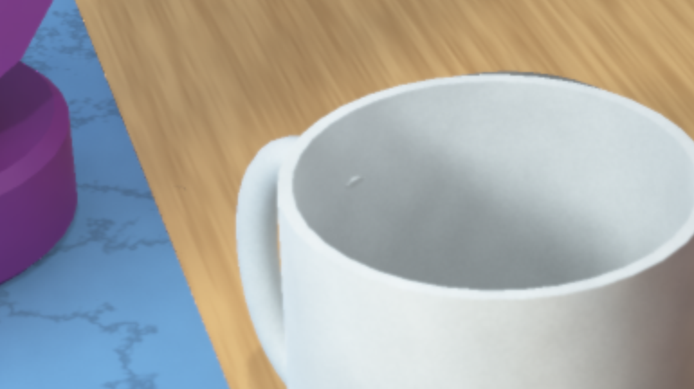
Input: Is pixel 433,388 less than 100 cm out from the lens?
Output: Yes.
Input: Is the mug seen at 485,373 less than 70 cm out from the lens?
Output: Yes.
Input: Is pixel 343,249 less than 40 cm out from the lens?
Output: No.
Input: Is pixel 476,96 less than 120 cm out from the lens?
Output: Yes.
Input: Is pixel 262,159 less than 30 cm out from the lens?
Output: No.
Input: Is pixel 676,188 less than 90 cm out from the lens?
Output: Yes.
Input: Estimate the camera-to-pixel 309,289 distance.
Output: 47.7 cm.
